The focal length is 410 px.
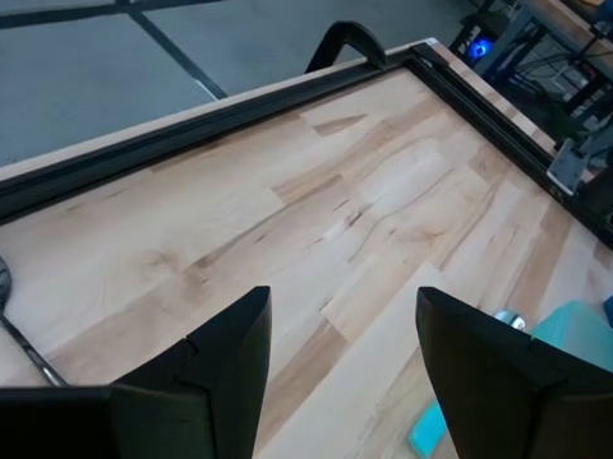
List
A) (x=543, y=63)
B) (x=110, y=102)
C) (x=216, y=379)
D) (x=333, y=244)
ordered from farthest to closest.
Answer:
1. (x=543, y=63)
2. (x=110, y=102)
3. (x=333, y=244)
4. (x=216, y=379)

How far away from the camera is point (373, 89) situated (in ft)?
1.94

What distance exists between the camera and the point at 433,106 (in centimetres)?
64.3

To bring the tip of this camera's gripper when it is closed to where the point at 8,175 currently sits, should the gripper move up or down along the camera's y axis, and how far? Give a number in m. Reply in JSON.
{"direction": "up", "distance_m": 0.058}

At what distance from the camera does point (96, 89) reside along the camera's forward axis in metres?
1.50

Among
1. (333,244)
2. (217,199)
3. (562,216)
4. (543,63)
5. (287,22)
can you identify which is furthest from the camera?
(543,63)

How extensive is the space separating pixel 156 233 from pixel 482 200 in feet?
1.37

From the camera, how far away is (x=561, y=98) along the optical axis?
277.4 cm

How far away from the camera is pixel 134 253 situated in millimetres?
303

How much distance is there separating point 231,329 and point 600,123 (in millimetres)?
3386

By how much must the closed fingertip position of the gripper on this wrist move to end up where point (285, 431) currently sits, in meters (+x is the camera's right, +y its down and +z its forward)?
(-0.024, 0.115, 0.165)

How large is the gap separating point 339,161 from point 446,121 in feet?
0.84

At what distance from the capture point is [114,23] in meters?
1.75

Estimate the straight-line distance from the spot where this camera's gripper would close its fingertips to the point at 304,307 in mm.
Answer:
231

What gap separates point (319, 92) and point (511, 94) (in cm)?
251.8

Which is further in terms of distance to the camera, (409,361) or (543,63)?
(543,63)

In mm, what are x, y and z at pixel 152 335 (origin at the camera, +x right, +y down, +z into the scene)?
(-103, 71, 274)

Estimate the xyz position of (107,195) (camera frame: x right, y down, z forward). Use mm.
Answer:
(-154, -26, 320)

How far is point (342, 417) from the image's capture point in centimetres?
29.7

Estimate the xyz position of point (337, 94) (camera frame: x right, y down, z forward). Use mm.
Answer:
(41, -176, 542)

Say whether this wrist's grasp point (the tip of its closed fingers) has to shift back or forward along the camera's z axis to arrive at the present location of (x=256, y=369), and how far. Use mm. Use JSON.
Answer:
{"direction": "back", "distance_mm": 24}

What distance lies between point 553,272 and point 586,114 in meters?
2.84

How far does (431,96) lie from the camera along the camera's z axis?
2.151 feet

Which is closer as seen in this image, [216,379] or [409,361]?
[216,379]

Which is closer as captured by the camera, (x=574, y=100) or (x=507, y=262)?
(x=507, y=262)

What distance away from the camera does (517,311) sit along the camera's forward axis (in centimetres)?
44.6

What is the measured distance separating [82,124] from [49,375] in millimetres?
1379
